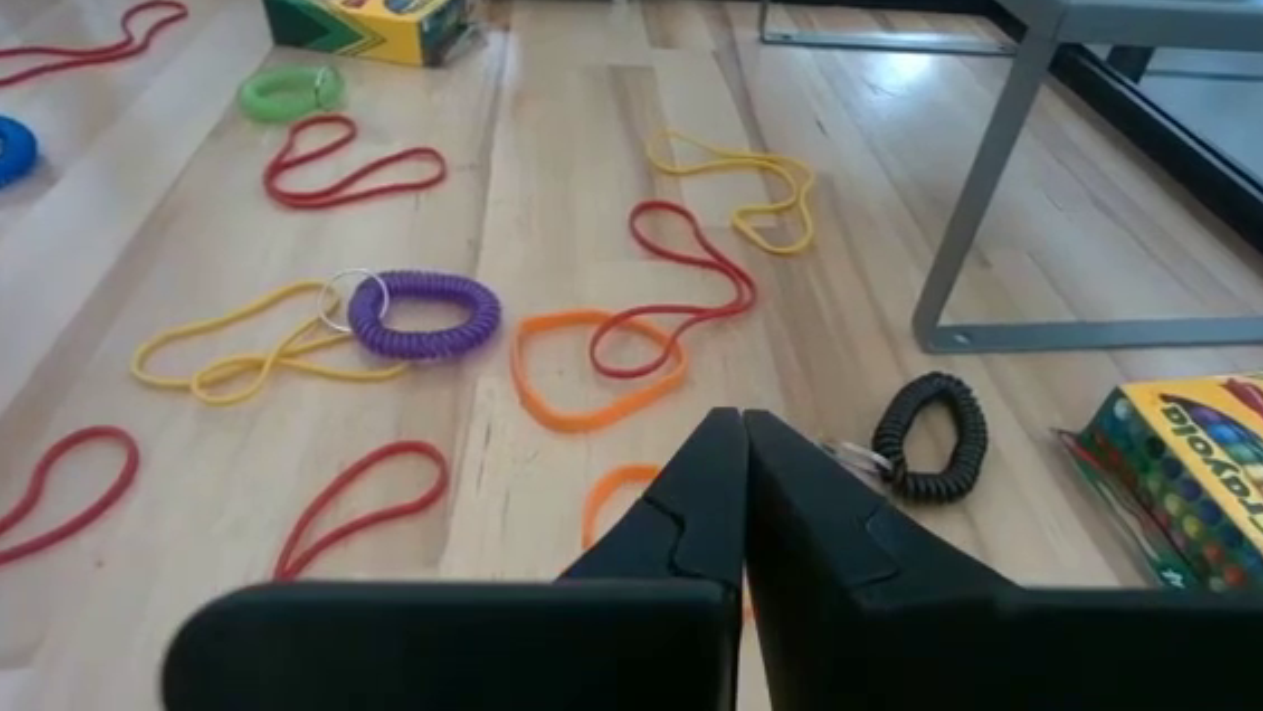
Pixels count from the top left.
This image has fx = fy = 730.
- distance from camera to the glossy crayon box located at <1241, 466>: 0.220 m
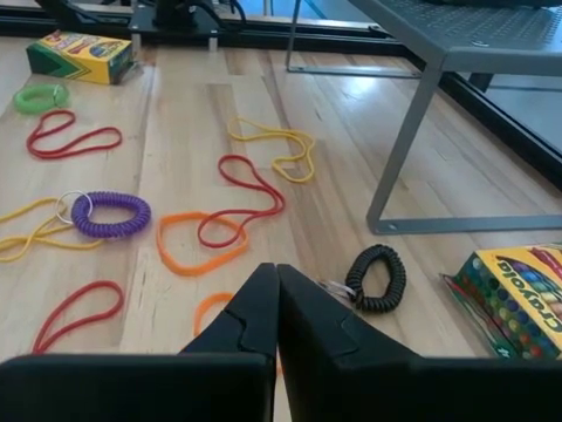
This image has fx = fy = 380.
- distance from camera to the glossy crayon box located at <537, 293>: 0.220 m
